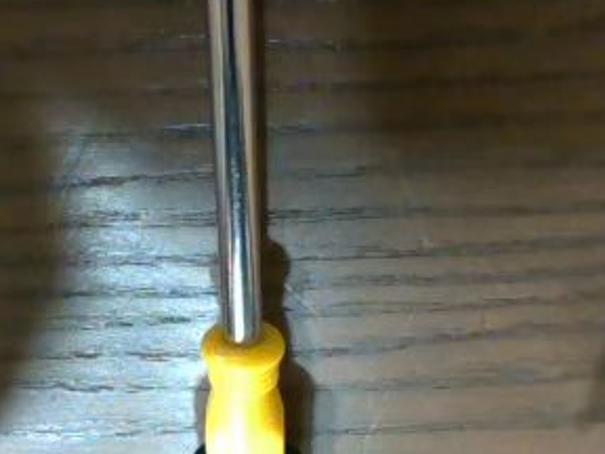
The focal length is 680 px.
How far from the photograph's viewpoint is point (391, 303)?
0.09 m

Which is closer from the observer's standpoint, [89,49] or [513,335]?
[89,49]

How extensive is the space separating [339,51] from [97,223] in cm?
3.7

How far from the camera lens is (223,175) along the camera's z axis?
0.08 meters

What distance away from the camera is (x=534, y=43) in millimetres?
79

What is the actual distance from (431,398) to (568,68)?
0.05 metres

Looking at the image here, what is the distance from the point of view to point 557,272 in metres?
0.09

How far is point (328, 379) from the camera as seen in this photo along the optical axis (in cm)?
10.0

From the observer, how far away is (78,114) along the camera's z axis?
8.0cm

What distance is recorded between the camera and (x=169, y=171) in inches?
3.29

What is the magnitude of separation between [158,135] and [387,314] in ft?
0.13

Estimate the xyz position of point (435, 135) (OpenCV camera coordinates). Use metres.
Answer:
(0.016, -0.011, 0.083)

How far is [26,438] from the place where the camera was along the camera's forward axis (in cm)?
10.3

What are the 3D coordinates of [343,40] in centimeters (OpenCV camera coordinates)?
(0.4, -2.0, 7.7)

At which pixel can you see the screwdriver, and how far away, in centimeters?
[234,137], 7.9 centimeters

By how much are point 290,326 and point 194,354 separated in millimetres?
15

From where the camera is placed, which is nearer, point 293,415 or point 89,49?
point 89,49
